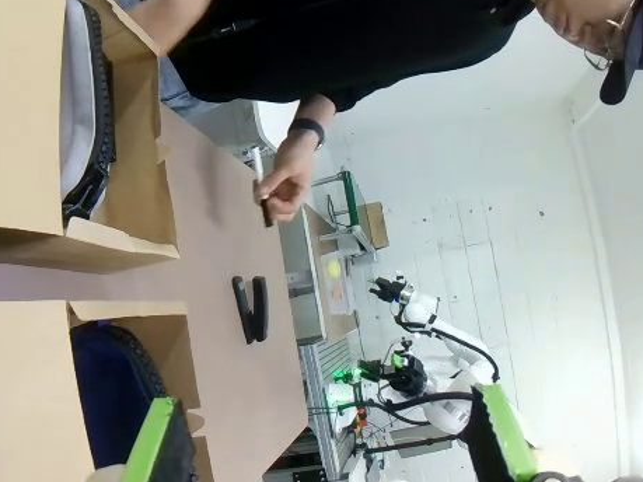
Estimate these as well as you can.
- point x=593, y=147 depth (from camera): 297cm
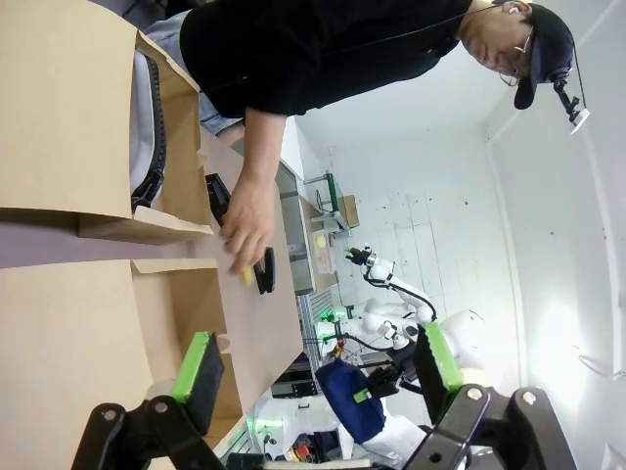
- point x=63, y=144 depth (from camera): 24cm
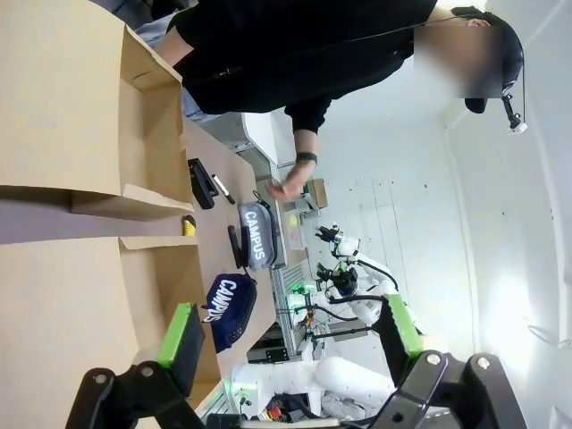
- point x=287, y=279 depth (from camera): 218cm
